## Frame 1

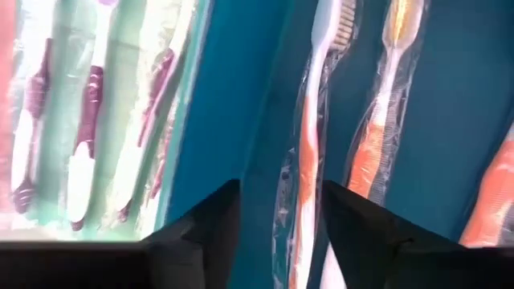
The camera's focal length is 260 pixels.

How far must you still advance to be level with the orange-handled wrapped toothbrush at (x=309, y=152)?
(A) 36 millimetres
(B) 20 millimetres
B
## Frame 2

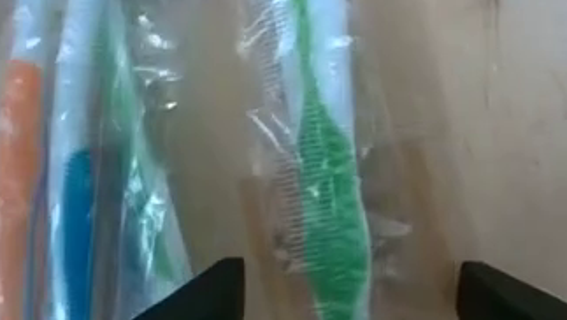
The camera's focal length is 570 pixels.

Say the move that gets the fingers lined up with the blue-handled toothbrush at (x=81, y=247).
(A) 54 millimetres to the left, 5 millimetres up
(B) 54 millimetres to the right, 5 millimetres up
A
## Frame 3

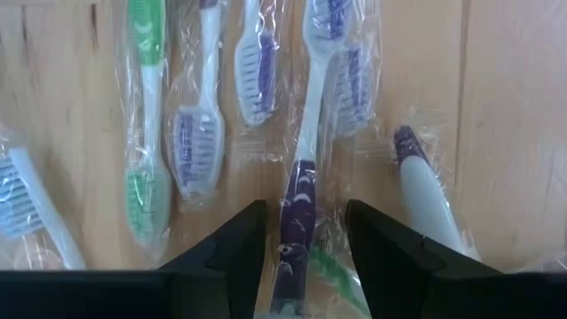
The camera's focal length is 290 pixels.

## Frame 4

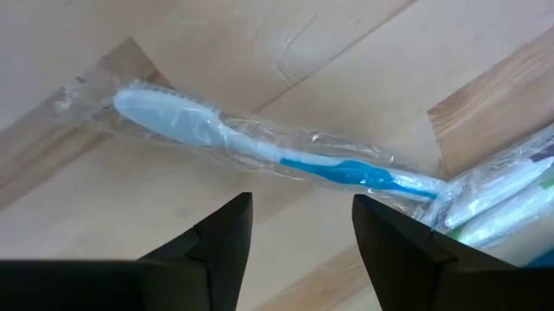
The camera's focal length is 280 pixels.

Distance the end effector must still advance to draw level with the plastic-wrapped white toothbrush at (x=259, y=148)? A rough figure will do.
9 millimetres.
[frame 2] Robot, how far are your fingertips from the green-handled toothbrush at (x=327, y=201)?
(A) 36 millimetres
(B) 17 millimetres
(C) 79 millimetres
B
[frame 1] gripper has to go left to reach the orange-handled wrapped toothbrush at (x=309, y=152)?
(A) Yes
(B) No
B
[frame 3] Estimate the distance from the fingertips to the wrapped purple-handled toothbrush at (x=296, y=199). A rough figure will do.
19 millimetres.
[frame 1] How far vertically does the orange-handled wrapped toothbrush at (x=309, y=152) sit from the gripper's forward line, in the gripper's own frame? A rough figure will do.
9 millimetres up.
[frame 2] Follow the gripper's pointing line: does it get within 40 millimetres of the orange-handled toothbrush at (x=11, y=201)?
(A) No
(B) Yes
A
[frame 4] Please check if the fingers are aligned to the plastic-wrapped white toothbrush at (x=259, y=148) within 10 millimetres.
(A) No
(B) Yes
A
